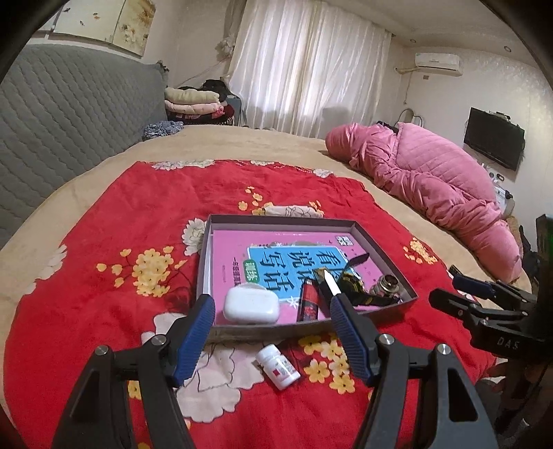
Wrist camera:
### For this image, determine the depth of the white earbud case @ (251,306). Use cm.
20.8

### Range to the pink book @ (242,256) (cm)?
32.9

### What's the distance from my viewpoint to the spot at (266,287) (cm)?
28.2

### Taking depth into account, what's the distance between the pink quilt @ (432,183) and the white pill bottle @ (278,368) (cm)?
87.9

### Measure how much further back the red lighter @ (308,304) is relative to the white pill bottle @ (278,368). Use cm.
7.2

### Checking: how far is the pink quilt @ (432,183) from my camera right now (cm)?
66.4

